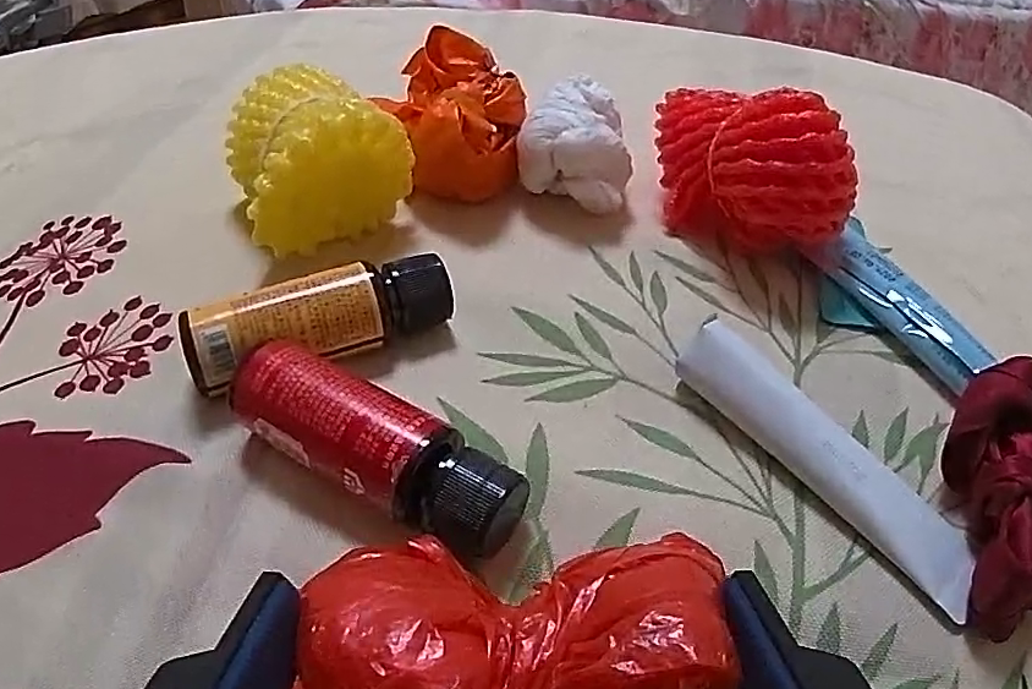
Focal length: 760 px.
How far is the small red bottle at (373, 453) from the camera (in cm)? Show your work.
Physical size ≈ 2.2 cm
Opposite edges: (351, 491), (405, 400)
Size in the image = √((405 − 351)² + (491 − 400)²) = 106 px
Distance = focal length × physical size / size in the image = 760 × 2.2 / 106 = 15.8 cm
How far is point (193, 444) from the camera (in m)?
0.177
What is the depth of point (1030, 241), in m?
0.243
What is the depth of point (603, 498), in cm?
16.4
